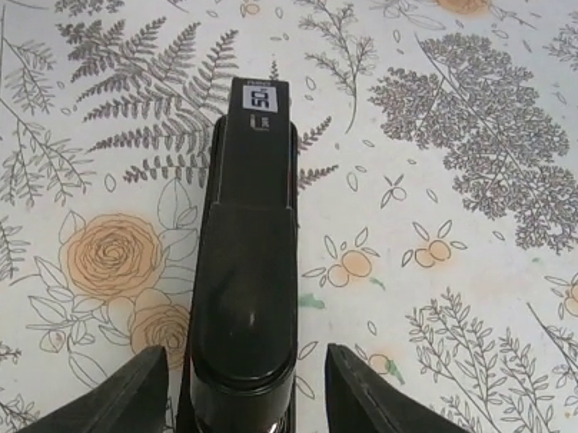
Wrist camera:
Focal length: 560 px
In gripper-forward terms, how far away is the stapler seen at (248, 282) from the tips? I'd say 1.5 cm.
